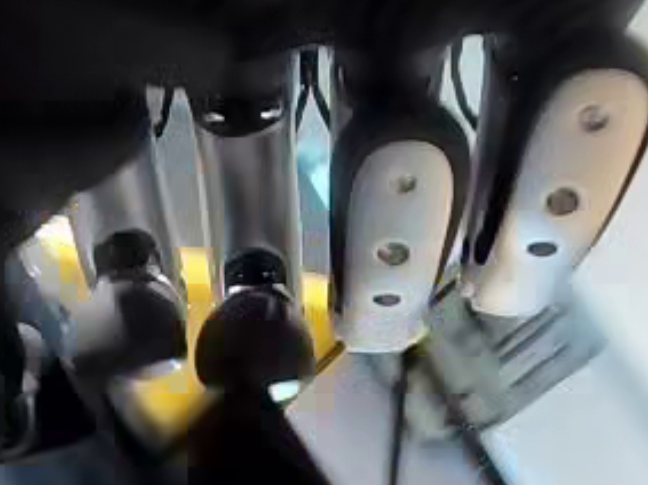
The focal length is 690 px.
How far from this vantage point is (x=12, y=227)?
72mm

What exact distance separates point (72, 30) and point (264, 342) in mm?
62

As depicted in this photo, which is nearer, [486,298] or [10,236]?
[10,236]

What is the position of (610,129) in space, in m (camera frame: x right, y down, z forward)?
(0.032, -0.012, 0.081)

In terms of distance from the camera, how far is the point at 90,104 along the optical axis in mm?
66

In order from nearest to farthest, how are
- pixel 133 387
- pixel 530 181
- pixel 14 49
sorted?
pixel 14 49
pixel 530 181
pixel 133 387

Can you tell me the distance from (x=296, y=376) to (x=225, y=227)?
0.03m

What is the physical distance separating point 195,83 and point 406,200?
0.03 metres

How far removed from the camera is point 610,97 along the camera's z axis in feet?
0.25

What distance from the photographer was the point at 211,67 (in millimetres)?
77

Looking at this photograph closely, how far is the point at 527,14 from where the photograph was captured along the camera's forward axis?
0.07m

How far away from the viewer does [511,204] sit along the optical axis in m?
0.09

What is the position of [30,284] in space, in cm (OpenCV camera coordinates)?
(-4.7, 0.7, 11.1)

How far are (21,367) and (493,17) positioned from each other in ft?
0.23

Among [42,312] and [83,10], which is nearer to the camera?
[83,10]

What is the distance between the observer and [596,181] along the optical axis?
8.7 cm

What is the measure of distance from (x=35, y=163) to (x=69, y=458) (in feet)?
0.38

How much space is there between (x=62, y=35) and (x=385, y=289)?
0.06 meters

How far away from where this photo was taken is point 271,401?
0.397 ft

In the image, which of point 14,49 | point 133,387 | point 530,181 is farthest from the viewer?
point 133,387

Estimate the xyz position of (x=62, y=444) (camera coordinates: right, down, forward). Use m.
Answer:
(-0.037, 0.028, 0.093)

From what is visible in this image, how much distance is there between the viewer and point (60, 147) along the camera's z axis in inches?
2.64
